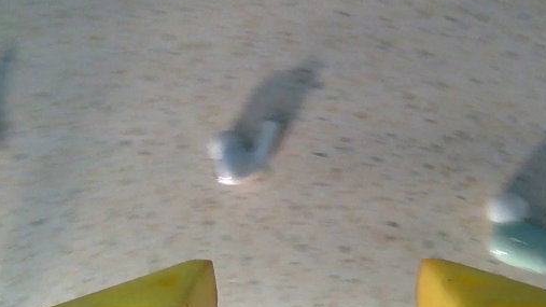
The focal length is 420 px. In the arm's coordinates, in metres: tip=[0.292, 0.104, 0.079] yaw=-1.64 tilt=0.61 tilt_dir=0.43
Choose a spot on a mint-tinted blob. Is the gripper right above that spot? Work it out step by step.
Mint-tinted blob: at (523, 242)
Where the gripper would land: (374, 228)
Offset right in the image ≈ 0.050 m
Offset up in the image ≈ -0.001 m
Image right, in the arm's axes = (cos(yaw), sin(yaw)) = (cos(-1.64), sin(-1.64)) = (-0.069, -0.998)
Image up, in the arm's axes = (-sin(yaw), cos(yaw)) = (0.998, -0.069)
Move = offset right · image right + offset up · image up = 0.050 · (-0.069, -0.998) + (-0.001) · (0.998, -0.069) = (-0.004, -0.050) m
New position = tip + move = (0.292, 0.104) + (-0.004, -0.050) = (0.288, 0.054) m
Distance to move = √((-0.004)² + (-0.050)²) = 0.050 m
Lined up (within 0.02 m)? 0.050 ≥ 0.02, so no
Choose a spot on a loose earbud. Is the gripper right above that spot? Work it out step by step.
Loose earbud: at (241, 152)
Where the gripper would land: (374, 228)
Offset right in the image ≈ -0.051 m
Offset up in the image ≈ 0.029 m
Image right, in the arm's axes = (cos(yaw), sin(yaw)) = (cos(-1.64), sin(-1.64)) = (-0.069, -0.998)
Image up, in the arm's axes = (-sin(yaw), cos(yaw)) = (0.998, -0.069)
Move = offset right · image right + offset up · image up = -0.051 · (-0.069, -0.998) + 0.029 · (0.998, -0.069) = (0.032, 0.049) m
New position = tip + move = (0.292, 0.104) + (0.032, 0.049) = (0.324, 0.153) m
Distance to move = √(0.032² + 0.049²) = 0.059 m
Lined up (within 0.02 m)? 0.059 ≥ 0.02, so no
